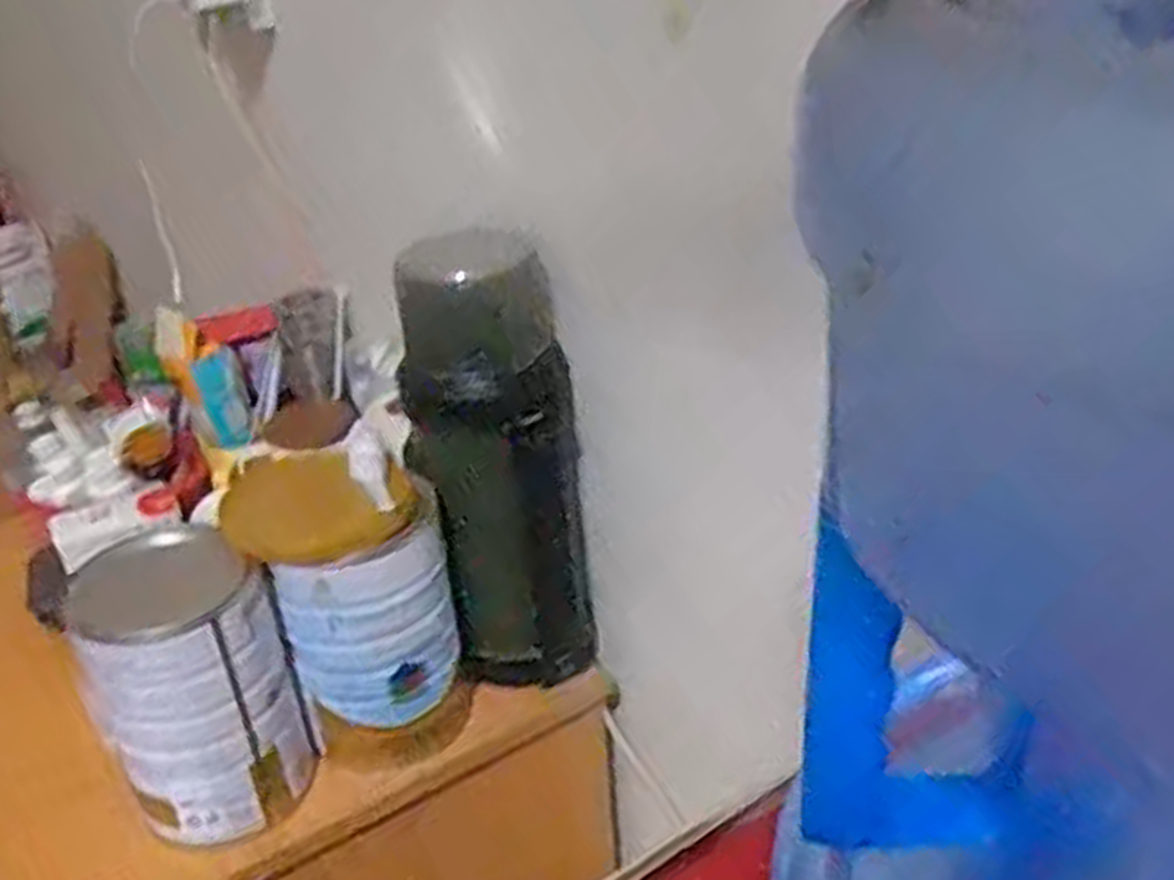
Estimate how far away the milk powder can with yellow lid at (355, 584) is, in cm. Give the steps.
Opposite edges: (276, 448), (421, 728)
Actual size ≈ 22.7 cm
Apparent size = √((421 − 276)² + (728 − 448)²) = 315 px
Focal length ≈ 1150 px
Depth = focal length × actual size ÷ apparent size = 1150 × 22.7 ÷ 315 = 82.9 cm
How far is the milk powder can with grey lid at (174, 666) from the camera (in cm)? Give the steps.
Opposite edges: (141, 532), (239, 842)
Actual size ≈ 22.2 cm
Apparent size = √((239 − 141)² + (842 − 532)²) = 325 px
Depth = focal length × actual size ÷ apparent size = 1150 × 22.2 ÷ 325 = 78.6 cm
